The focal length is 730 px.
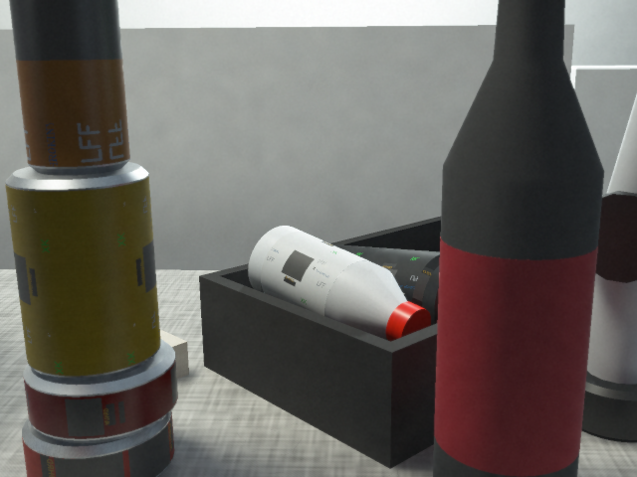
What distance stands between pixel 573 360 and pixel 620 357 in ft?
0.43

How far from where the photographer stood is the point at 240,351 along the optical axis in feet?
1.75

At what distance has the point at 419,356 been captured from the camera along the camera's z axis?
432 mm

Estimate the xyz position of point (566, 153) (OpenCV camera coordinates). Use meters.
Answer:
(0.110, -0.038, 0.320)

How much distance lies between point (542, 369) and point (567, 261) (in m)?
0.05

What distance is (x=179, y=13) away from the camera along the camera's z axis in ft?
9.25

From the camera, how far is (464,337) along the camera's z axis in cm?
35.0

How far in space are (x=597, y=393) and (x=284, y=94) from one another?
0.59 metres

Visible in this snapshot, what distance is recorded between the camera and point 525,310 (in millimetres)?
332

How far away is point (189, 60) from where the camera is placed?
91.7 cm

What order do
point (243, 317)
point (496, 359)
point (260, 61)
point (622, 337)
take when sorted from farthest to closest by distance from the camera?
point (260, 61), point (243, 317), point (622, 337), point (496, 359)

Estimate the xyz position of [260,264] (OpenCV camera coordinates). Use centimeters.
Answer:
(-4.2, 1.9, 53.1)

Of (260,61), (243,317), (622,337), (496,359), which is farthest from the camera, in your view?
(260,61)

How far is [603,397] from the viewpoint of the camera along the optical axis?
1.481 feet

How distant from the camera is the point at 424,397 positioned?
0.44 metres

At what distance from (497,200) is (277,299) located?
8.58 inches

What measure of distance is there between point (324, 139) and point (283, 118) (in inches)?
2.34

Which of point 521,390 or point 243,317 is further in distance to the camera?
point 243,317

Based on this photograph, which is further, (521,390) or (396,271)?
(396,271)

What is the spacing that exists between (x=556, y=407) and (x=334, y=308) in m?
0.17

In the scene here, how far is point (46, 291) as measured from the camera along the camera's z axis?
0.38 metres

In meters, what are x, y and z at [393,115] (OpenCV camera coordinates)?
(0.095, -0.156, 0.921)
